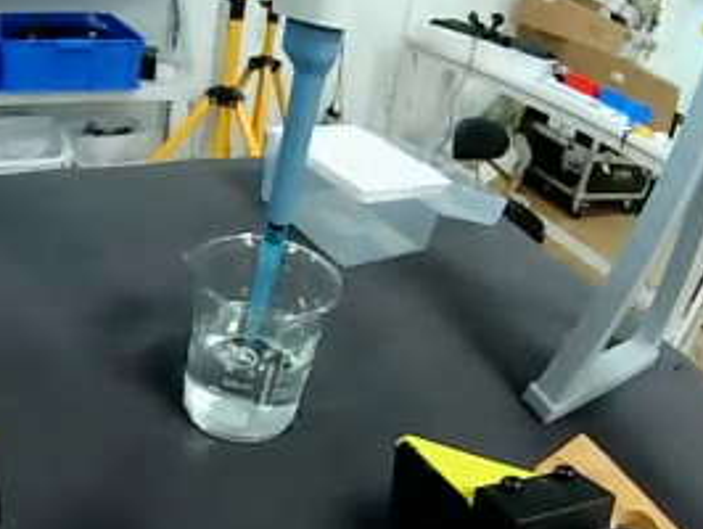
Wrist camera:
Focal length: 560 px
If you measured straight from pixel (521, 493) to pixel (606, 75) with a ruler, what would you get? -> 3.27 meters
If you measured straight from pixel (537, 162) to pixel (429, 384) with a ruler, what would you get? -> 3.18 meters
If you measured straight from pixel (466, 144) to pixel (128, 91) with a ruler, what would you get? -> 1.07 meters
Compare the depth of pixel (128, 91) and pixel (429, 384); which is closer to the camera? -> pixel (429, 384)
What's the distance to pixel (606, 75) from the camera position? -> 2.81 meters
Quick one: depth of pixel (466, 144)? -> 1.78 meters
